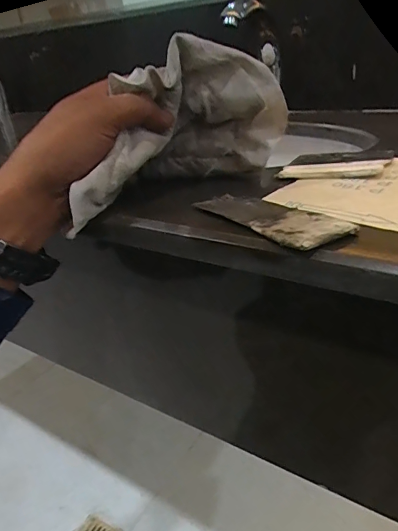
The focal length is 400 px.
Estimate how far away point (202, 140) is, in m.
0.26
